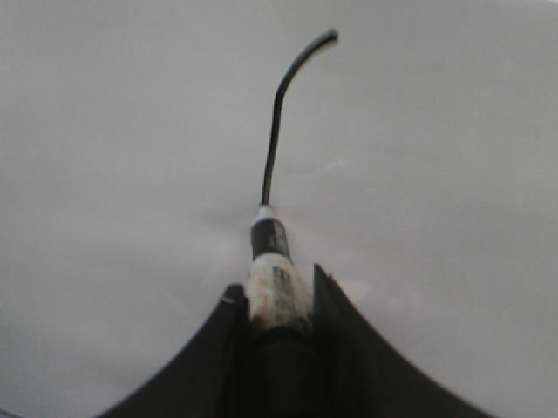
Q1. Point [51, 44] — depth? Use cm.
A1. 20.0 cm

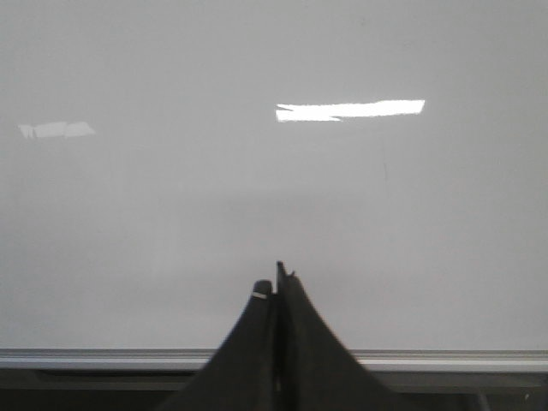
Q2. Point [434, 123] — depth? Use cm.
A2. 33.6 cm

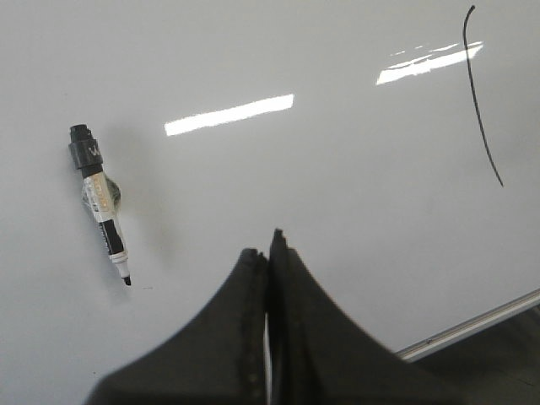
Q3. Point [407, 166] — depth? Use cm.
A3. 44.5 cm

